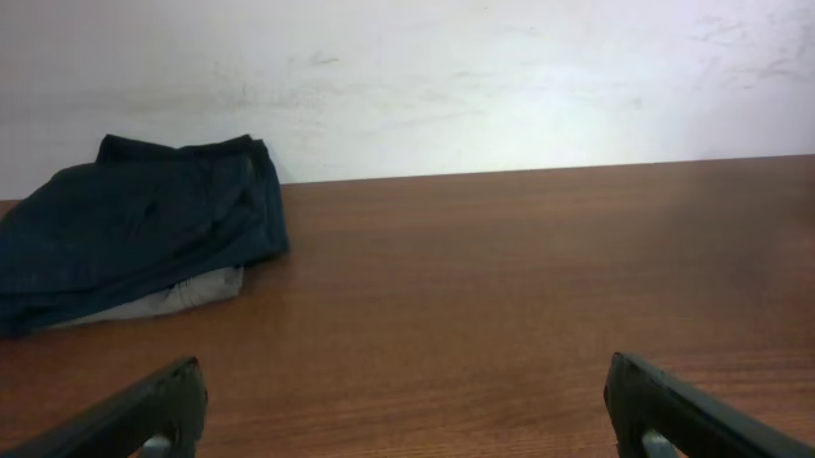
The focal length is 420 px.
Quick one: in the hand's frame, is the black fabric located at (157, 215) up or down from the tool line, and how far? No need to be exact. Down 0.11 m
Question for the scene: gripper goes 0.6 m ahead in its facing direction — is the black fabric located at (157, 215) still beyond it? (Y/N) N
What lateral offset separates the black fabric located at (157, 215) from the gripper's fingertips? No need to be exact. Left 0.27 m
